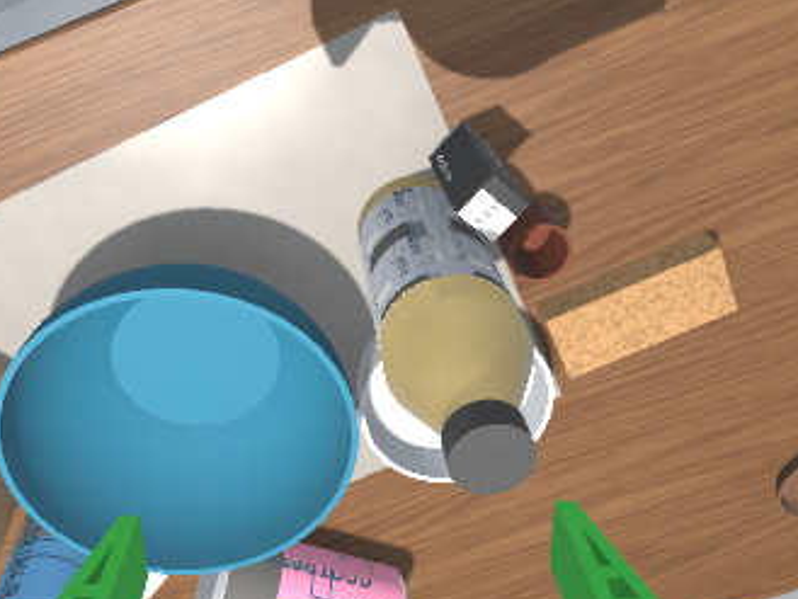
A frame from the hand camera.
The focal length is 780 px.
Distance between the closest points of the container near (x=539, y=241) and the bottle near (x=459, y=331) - 1.3 centimeters
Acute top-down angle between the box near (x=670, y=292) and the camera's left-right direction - 23°
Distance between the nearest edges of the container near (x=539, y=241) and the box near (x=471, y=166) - 2.8 centimeters
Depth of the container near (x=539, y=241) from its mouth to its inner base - 3.0 centimeters
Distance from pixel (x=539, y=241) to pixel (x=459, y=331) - 15.7 centimeters
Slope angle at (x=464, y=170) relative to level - 90°
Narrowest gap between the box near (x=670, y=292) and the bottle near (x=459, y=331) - 5.8 centimeters
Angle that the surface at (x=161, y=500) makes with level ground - 64°
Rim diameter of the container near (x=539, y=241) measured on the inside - 2.9 centimeters
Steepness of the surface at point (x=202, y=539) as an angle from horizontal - 80°
